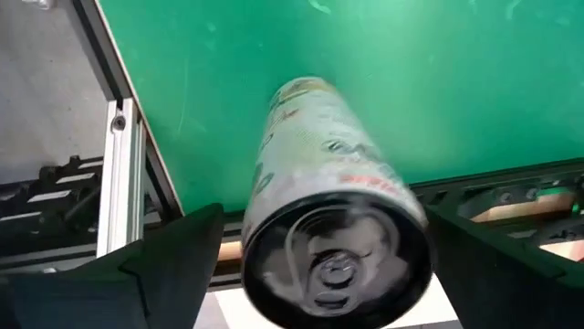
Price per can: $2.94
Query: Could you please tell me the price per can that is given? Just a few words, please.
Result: $2.94 per can
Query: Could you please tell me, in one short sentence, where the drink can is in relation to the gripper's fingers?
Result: The drink can is between the gripper's two dark fingers.
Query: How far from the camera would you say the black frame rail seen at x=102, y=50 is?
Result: 192 millimetres
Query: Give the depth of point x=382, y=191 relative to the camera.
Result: 80 millimetres
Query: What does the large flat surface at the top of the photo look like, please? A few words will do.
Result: A smooth green surface
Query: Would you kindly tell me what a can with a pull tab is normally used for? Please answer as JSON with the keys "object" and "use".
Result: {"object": "can with a pull tab", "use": "holding a drink"}
